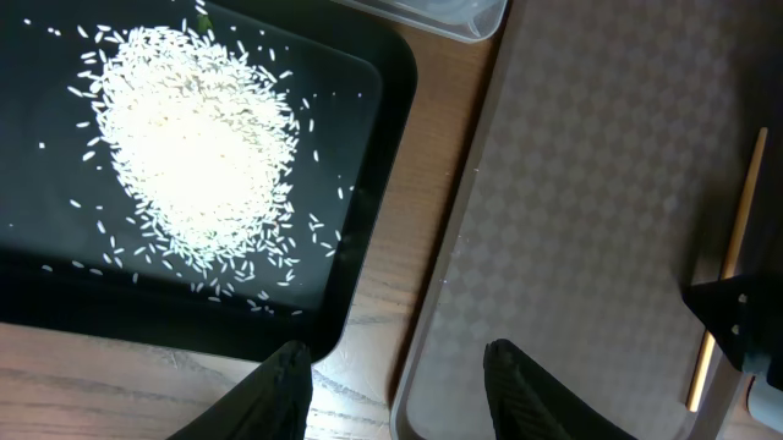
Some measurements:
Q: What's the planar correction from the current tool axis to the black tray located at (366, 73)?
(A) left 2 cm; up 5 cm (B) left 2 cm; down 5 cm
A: (A)
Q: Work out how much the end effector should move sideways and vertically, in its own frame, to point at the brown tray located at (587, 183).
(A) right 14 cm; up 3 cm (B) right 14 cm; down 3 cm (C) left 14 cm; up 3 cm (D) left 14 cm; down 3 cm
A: (B)
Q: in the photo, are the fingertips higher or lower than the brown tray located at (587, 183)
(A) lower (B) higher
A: (A)
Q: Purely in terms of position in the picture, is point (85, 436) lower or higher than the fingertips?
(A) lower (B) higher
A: (A)
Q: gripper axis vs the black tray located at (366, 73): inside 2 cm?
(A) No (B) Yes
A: (A)
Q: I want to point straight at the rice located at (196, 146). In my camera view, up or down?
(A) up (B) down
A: (A)
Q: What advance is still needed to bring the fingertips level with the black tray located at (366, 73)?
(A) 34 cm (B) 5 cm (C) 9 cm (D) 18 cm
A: (D)
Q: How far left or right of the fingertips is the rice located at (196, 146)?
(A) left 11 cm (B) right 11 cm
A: (A)
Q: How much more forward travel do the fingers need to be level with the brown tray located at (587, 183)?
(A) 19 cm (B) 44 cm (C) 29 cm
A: (A)
